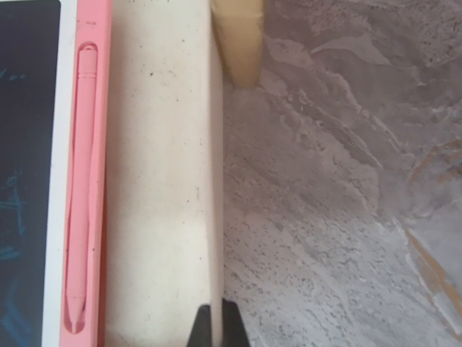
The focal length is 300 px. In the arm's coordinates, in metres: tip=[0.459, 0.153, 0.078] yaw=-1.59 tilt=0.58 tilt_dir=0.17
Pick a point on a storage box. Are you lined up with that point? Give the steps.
Storage box: pixel (166, 165)
Going straight down, the gripper lands at: (229, 270)
Offset right in the image: about -0.033 m
Offset up in the image: about 0.049 m
Image right, in the arm's axes = (cos(yaw), sin(yaw)) = (cos(-1.59), sin(-1.59)) = (-0.019, -1.000)
Image up, in the arm's axes = (-sin(yaw), cos(yaw)) = (1.000, -0.019)
Move = offset right * image right + offset up * image up = -0.033 * (-0.019, -1.000) + 0.049 * (1.000, -0.019) = (0.050, 0.032) m
Target = tip + move = (0.459, 0.153) + (0.050, 0.032) = (0.509, 0.185) m
Distance to move = sqrt(0.050^2 + 0.032^2) = 0.059 m
Lined up (within 0.02 m)? 0.059 >= 0.02, so no
